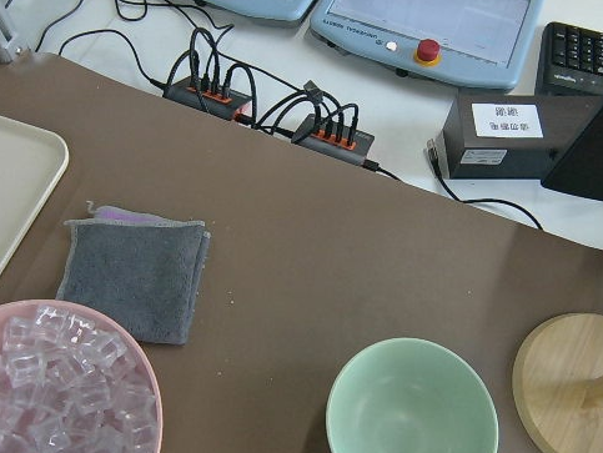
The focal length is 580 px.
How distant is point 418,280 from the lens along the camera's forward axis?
0.559 metres

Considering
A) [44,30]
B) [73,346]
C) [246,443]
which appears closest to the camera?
[73,346]

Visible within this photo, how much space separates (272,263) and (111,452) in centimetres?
22.2

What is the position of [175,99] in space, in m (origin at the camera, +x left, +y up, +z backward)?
(0.159, 0.161, -0.740)

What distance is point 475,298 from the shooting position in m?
0.551

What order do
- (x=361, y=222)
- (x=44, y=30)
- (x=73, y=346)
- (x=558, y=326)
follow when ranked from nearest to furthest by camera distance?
(x=73, y=346), (x=558, y=326), (x=361, y=222), (x=44, y=30)

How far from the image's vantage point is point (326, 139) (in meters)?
0.724

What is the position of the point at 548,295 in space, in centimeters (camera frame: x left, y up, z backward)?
(-24.1, -6.7, -55.5)

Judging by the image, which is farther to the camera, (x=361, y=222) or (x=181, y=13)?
(x=181, y=13)

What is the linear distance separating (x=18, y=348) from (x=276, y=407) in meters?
0.213

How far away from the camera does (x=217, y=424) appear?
1.615 feet

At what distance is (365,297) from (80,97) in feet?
1.258

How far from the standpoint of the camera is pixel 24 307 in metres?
0.439

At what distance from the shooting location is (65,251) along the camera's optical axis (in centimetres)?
56.5

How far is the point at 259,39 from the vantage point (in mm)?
837

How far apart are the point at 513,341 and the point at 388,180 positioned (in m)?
0.205

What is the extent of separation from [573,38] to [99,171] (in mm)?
670

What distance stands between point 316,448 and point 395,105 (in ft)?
1.570

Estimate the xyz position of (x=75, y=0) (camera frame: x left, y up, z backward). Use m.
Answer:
(0.331, 0.332, -0.867)

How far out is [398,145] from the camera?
2.479 feet

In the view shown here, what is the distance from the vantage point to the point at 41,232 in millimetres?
573

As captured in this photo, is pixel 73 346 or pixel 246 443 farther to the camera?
pixel 246 443

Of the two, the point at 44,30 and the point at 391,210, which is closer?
the point at 391,210
